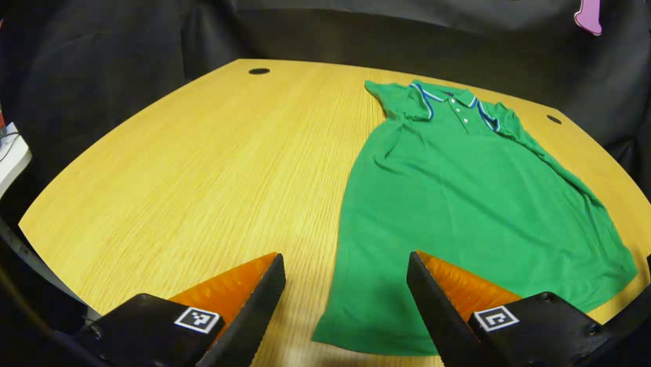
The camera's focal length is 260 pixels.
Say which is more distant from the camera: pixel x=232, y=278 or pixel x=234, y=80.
pixel x=234, y=80
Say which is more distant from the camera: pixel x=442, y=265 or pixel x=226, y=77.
pixel x=226, y=77
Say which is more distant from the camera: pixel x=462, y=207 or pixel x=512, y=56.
pixel x=512, y=56
